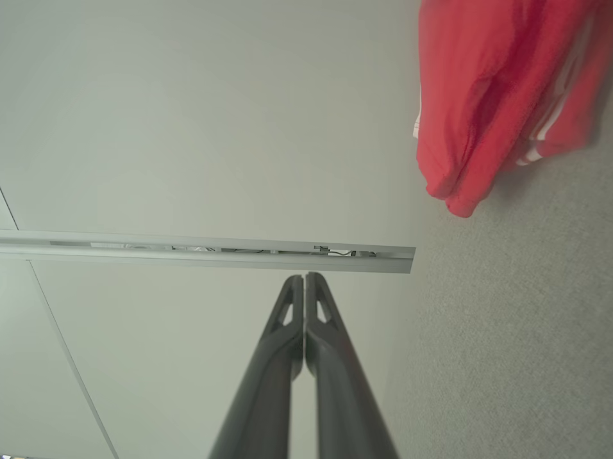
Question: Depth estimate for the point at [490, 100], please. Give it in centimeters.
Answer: 18.3cm

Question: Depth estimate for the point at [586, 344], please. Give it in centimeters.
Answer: 15.9cm

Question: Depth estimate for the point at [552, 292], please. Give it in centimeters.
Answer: 18.5cm

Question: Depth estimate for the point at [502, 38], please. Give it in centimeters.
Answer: 15.9cm

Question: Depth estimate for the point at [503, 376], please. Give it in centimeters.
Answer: 22.8cm

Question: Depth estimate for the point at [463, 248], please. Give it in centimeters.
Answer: 30.4cm

